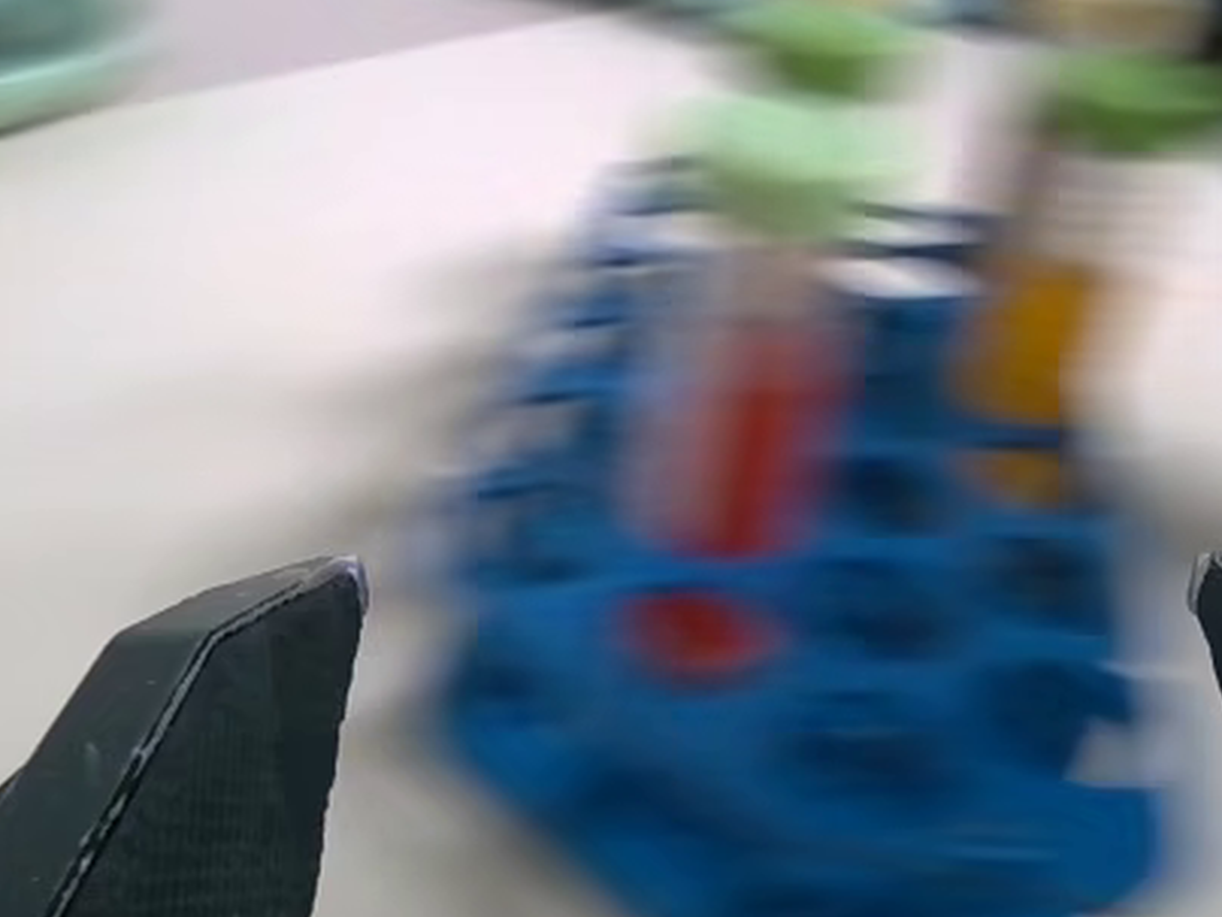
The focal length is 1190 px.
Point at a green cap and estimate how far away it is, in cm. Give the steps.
Position in the image: (787, 164)
Endpoints: (692, 157), (888, 177)
Size in the image = √((888 − 692)² + (177 − 157)²) = 197 px
Actual size ≈ 3.3 cm
Distance = focal length × actual size ÷ size in the image = 1190 × 3.3 ÷ 197 = 19.9 cm
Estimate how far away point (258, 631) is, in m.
0.08
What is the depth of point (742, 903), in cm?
19.7
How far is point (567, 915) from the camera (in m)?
0.20
